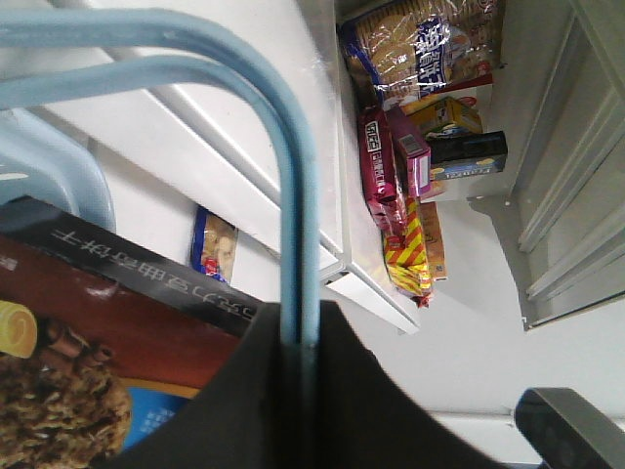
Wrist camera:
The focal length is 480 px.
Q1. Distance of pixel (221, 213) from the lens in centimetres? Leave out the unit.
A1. 28.5

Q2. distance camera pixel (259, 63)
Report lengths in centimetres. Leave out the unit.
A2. 9.7

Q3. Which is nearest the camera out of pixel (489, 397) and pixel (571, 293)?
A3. pixel (571, 293)

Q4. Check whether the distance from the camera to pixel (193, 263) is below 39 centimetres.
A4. Nope.

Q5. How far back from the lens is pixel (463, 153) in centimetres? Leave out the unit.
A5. 76.3

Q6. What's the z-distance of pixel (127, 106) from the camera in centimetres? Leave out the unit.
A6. 18.5

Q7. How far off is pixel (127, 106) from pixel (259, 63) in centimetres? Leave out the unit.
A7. 10.6

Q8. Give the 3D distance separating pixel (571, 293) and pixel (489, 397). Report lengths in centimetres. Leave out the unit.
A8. 60.1

